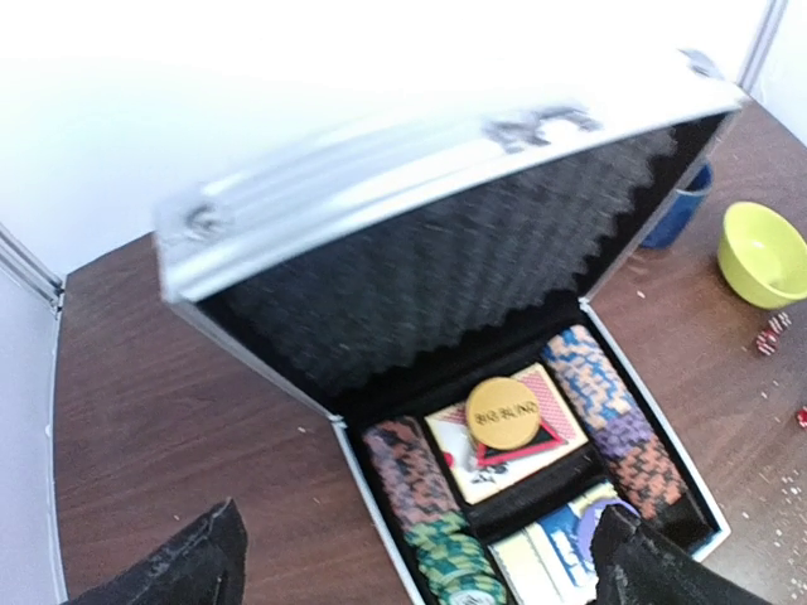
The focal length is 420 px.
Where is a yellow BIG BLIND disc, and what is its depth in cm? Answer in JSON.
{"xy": [502, 412], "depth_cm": 26.5}
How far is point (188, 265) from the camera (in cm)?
8.8
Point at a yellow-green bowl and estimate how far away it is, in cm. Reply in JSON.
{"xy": [763, 251], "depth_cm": 34.0}
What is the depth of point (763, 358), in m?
0.302
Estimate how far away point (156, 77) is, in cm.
30.8
